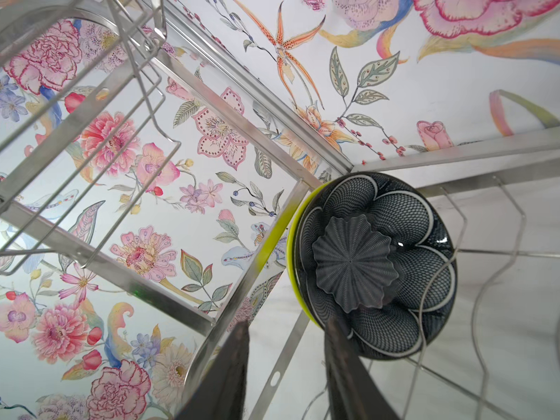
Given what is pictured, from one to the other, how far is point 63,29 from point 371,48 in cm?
63.2

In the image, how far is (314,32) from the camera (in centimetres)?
33.4

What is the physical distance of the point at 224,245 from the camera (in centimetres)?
59.8

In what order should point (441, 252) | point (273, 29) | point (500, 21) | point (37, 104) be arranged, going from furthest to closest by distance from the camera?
point (37, 104) → point (273, 29) → point (500, 21) → point (441, 252)

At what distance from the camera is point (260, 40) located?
42.4cm

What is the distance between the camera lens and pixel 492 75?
9.13 inches

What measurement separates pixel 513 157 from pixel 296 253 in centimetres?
24.4

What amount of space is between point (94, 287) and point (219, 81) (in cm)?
53.4

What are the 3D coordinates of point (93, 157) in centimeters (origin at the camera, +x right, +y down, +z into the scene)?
(-41.3, -11.0, 52.2)

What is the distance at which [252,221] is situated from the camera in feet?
1.993

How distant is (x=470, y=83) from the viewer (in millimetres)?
253

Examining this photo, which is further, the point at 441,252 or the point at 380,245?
the point at 380,245

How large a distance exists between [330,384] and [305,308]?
0.075 m

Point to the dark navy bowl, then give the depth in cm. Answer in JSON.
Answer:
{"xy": [374, 268], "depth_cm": 19.9}

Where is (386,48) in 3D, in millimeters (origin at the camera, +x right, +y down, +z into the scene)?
(134, -190, 284)

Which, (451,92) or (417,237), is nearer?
(417,237)

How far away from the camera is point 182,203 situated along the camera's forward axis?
569 mm

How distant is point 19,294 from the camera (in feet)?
1.697
